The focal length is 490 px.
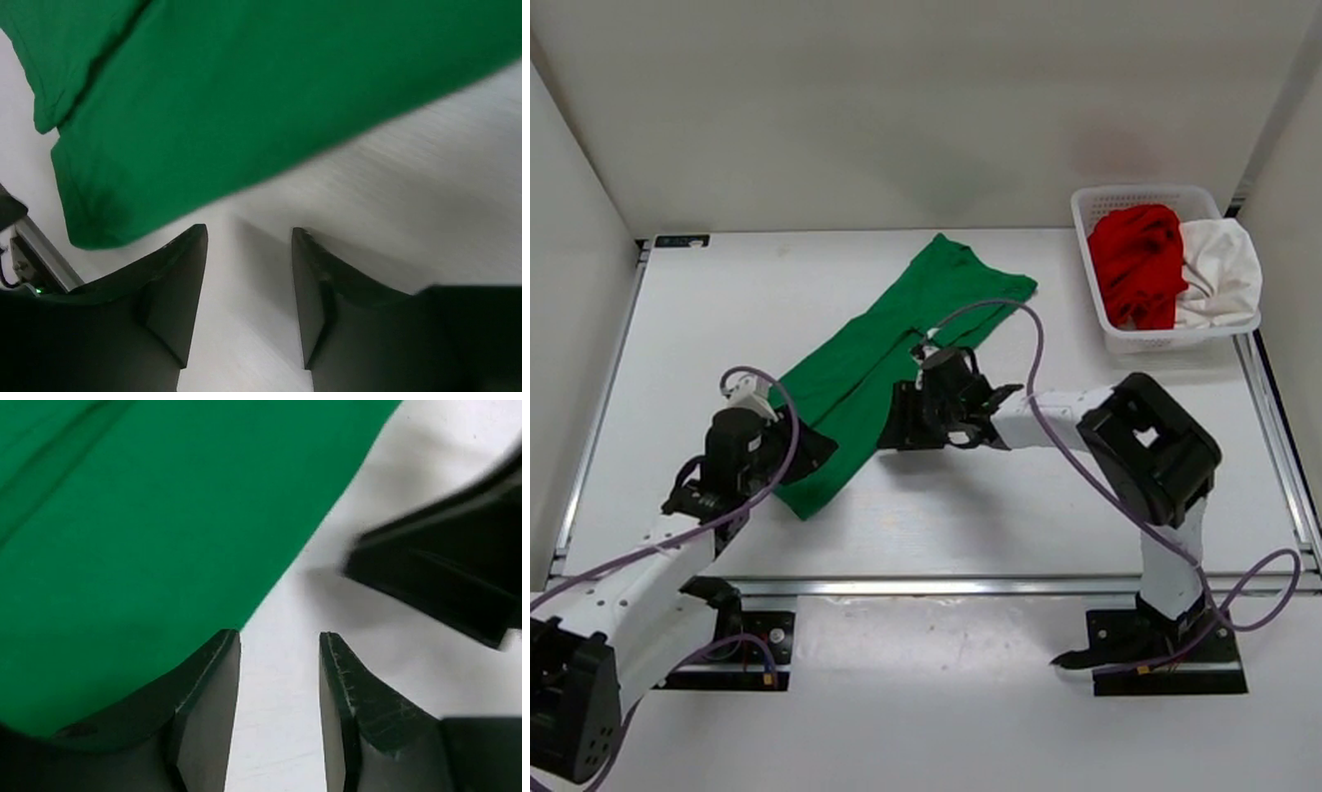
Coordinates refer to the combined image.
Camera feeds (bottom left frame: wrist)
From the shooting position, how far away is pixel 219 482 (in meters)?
0.224

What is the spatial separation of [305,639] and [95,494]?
12.5 cm

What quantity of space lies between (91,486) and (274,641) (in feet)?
0.363

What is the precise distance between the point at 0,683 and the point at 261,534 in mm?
126

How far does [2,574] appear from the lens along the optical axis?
7.00 inches

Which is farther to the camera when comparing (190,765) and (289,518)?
(289,518)

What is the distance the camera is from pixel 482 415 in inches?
13.48

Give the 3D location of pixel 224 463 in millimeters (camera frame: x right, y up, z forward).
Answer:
(-17, 61, 225)

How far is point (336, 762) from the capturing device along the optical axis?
0.279ft

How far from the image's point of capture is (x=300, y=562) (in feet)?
0.830

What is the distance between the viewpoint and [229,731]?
0.441 feet

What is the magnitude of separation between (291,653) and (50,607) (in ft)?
0.386

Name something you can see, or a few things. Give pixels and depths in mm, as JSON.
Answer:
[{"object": "green t-shirt", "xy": [155, 446], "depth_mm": 206}]

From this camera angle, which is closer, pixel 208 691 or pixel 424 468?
pixel 208 691

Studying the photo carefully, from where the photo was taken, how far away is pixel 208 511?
0.727ft

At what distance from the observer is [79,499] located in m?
0.191

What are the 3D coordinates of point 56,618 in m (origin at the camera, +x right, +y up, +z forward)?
(-0.076, -0.008, 0.188)

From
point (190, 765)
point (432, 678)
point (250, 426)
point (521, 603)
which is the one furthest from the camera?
point (432, 678)
